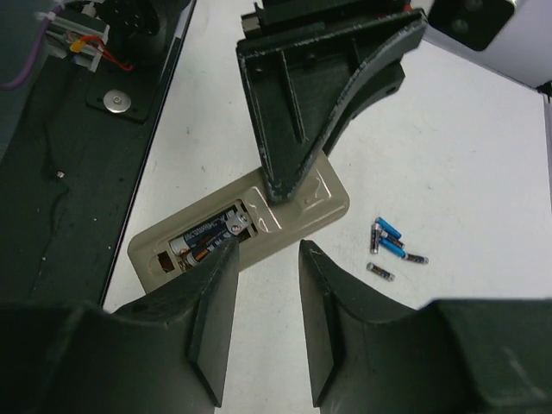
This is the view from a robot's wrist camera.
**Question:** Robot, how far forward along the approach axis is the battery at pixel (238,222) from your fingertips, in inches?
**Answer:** 1.3 in

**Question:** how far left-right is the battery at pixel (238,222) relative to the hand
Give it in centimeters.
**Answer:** left by 1.7 cm

